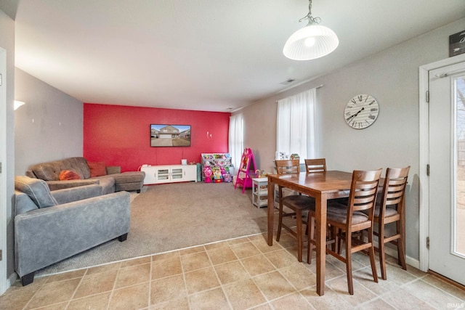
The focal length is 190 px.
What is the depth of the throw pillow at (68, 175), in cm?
330.5
